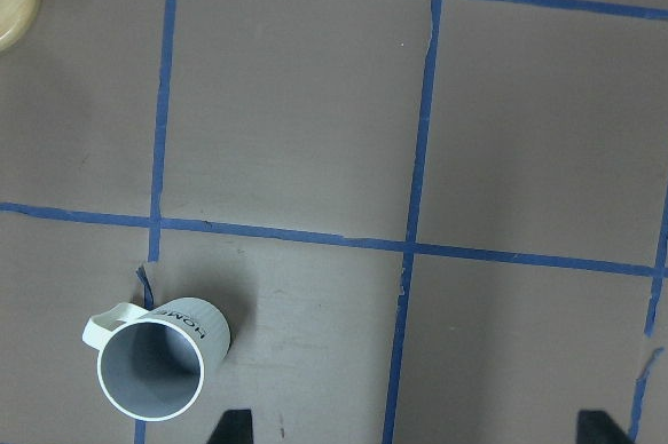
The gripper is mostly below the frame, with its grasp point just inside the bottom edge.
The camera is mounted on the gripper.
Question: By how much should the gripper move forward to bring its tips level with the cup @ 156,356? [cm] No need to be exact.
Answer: The approach-axis offset between the TCP and the cup @ 156,356 is 33 centimetres.

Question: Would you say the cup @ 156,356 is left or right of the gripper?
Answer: To line up with the cup @ 156,356, the gripper must shift left.

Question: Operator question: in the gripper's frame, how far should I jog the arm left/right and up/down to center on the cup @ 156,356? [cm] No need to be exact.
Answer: In the end effector's frame, pointing the fingers straight at the cup @ 156,356 calls for a shift of 22 centimetres left and 10 centimetres down.

